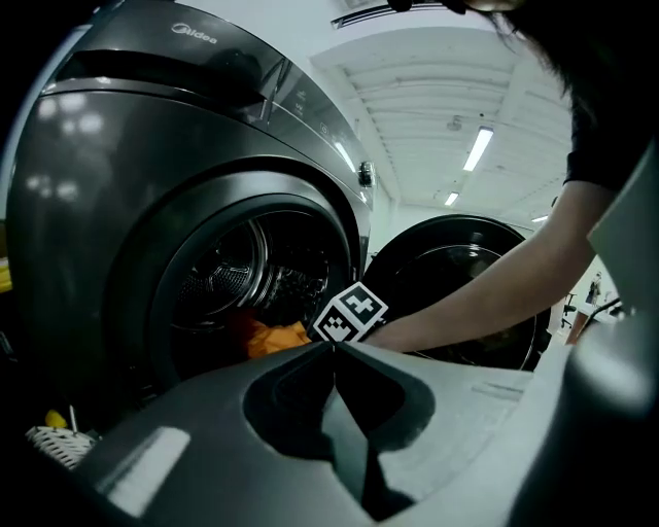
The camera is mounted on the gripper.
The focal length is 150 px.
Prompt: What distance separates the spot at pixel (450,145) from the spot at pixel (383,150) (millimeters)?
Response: Roughly 1222 mm

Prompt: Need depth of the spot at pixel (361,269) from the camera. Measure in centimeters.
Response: Roughly 43.2 cm

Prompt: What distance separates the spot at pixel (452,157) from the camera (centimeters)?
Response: Roughly 214.2 cm

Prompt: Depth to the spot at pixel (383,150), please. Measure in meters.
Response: Roughly 2.489 m

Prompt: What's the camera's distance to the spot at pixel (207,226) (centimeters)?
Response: Roughly 9.9 cm

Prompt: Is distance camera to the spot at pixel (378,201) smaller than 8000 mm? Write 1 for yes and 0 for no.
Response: 1

